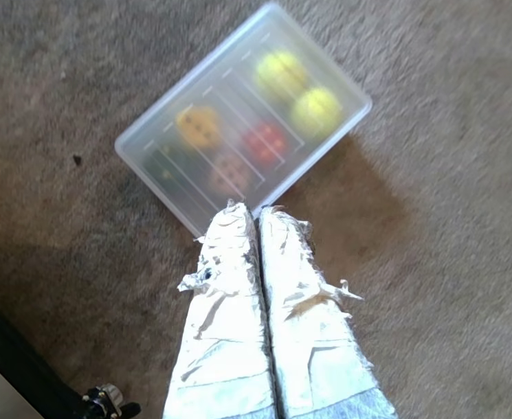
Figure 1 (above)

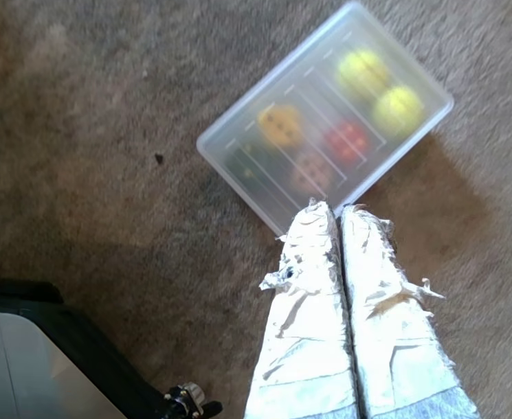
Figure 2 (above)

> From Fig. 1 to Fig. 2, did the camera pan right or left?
left
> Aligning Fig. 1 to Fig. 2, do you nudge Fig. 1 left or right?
right
